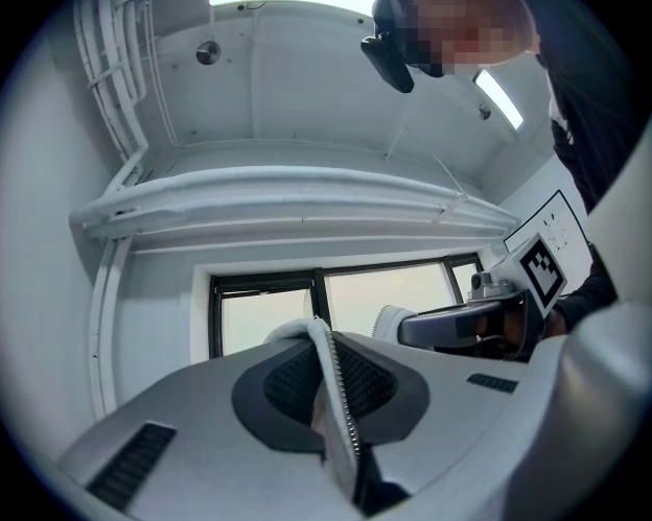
the spot at (369, 283) camera depth: 1.5 m.
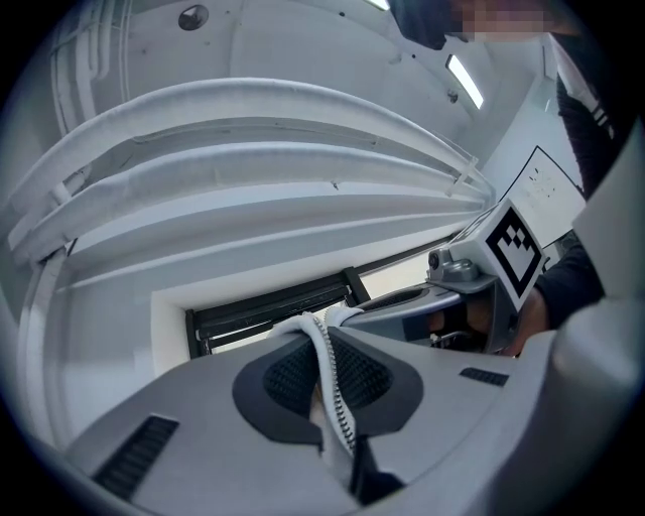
the spot at (425, 137) camera depth: 0.5 m.
